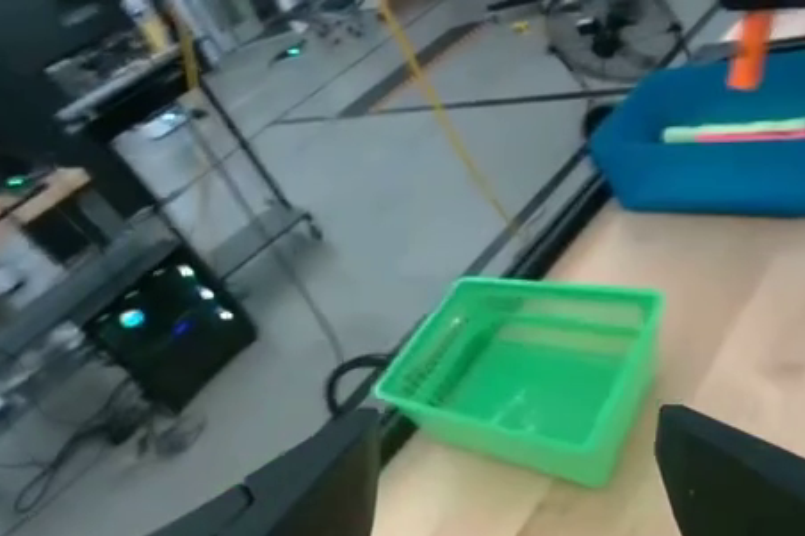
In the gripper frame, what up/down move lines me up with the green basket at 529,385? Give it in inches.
It's 4.5 inches down.
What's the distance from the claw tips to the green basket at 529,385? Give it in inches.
Estimated at 11.0 inches.
